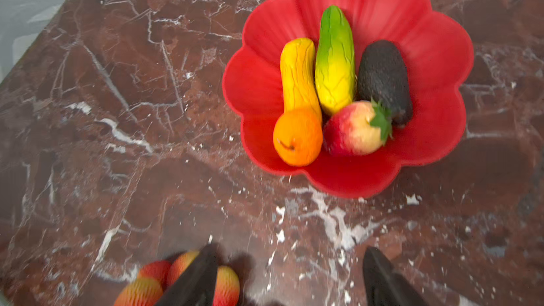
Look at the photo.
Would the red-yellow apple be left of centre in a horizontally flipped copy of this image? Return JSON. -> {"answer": "yes"}
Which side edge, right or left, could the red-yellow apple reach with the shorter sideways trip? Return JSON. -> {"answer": "right"}
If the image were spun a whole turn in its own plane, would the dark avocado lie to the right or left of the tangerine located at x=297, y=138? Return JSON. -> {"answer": "right"}
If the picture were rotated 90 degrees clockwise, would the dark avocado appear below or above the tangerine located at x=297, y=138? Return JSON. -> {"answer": "below"}
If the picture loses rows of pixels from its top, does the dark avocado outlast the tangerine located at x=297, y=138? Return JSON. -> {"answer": "no"}
